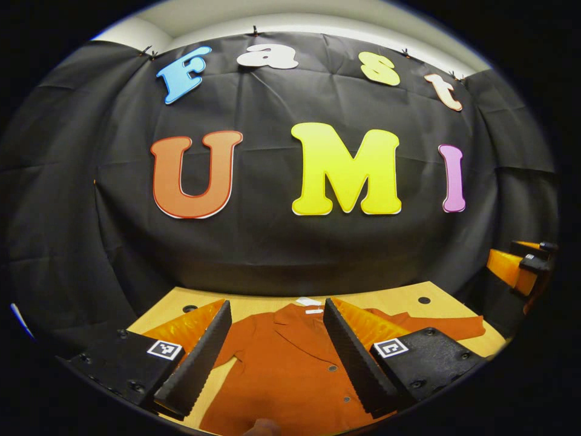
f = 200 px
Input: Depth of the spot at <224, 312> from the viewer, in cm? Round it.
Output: Roughly 12 cm
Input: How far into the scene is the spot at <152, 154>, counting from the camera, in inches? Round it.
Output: Roughly 20 in
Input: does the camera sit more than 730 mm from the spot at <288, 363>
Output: No
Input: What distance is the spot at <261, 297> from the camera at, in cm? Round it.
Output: Roughly 64 cm
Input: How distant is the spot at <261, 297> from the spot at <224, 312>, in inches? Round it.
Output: Roughly 23 in
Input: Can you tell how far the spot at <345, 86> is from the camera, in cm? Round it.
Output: Roughly 52 cm
